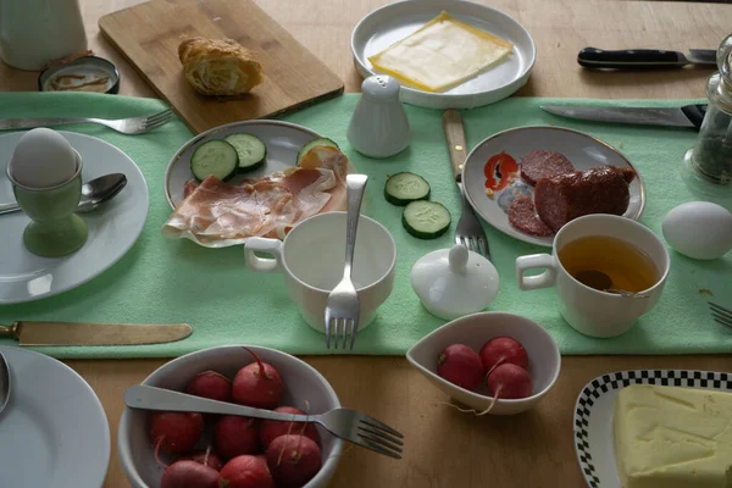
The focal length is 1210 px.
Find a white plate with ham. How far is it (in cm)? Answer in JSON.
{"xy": [255, 188], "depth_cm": 101.1}
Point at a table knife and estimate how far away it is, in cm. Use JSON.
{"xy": [635, 115], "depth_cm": 111.2}
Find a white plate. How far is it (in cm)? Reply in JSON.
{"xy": [528, 143], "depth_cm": 107.7}
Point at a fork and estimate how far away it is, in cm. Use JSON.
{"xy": [330, 421], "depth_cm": 79.8}
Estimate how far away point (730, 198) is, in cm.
104.4
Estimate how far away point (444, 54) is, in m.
1.162
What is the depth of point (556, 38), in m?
1.224
